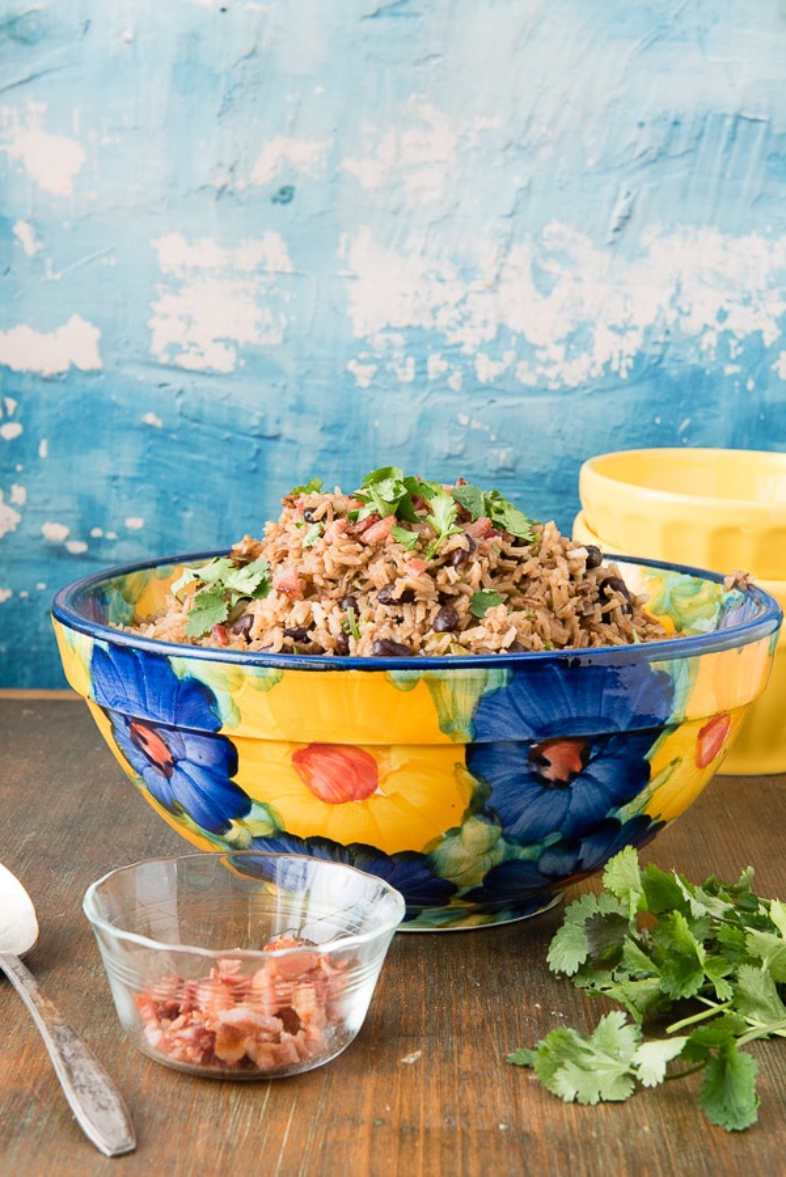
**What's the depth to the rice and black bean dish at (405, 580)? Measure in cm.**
73.5 cm

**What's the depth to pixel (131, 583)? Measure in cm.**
85.8 cm

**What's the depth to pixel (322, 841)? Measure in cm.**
73.5 cm

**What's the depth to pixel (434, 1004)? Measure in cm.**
72.0 cm

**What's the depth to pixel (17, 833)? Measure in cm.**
89.3 cm

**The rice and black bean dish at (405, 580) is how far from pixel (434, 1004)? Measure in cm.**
15.1 cm

